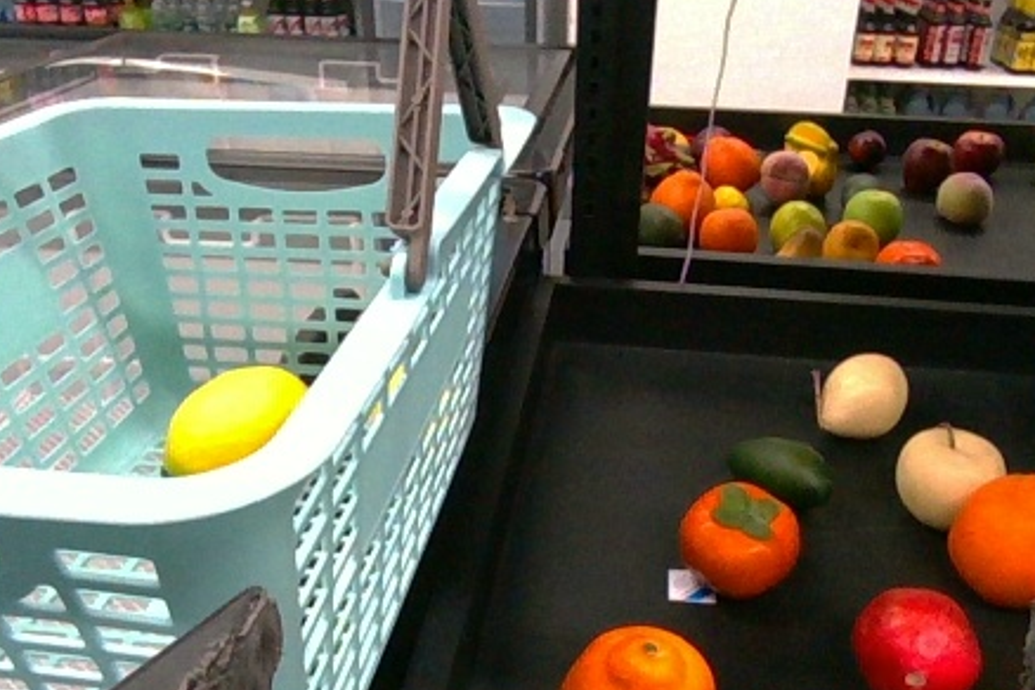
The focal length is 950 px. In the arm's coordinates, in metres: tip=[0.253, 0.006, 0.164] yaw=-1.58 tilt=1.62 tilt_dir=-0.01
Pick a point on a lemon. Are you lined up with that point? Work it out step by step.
Lemon: at (235, 419)
Where the gripper would land if lowered straight down: below the picture
Gap right in the picture ≈ -0.172 m
Gap up in the picture ≈ 0.343 m
Picture right, in the arm's axes = (cos(yaw), sin(yaw)) = (cos(-1.58), sin(-1.58)) = (-0.009, -1.000)
Picture up, in the arm's axes = (-sin(yaw), cos(yaw)) = (1.000, -0.009)
Move = gap right × picture right + gap up × picture up = -0.172 × (-0.009, -1.000) + 0.343 × (1.000, -0.009) = (0.345, 0.169) m
New position = tip + move = (0.253, 0.006) + (0.345, 0.169) = (0.598, 0.175) m
Distance to move = √(0.345² + 0.169²) = 0.384 m
Lined up (within 0.02 m)? 0.384 ≥ 0.02, so no
